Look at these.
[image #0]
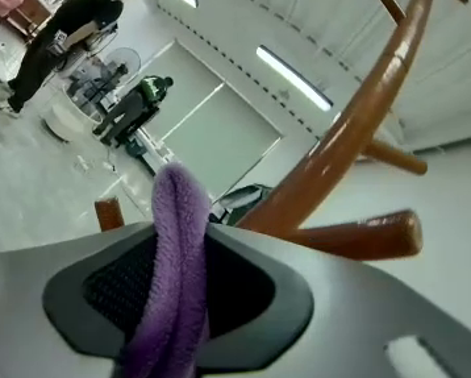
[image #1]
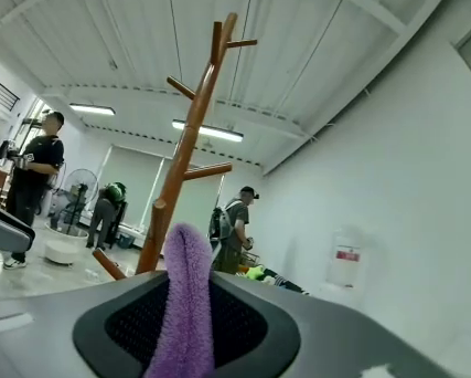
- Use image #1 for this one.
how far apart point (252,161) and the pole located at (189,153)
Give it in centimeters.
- 385 cm
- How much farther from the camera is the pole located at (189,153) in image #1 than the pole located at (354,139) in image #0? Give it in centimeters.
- 13 cm
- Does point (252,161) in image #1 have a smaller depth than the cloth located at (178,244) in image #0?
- no
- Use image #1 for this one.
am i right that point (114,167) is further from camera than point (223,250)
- yes
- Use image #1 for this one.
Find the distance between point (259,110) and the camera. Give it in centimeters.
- 237 cm
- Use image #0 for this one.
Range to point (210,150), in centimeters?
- 385 cm
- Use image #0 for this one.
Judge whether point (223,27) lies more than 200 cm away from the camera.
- yes
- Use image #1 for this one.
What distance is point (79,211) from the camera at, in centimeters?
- 272 cm
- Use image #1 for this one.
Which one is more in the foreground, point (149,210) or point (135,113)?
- point (135,113)
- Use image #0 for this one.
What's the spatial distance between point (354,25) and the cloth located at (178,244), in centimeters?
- 222 cm
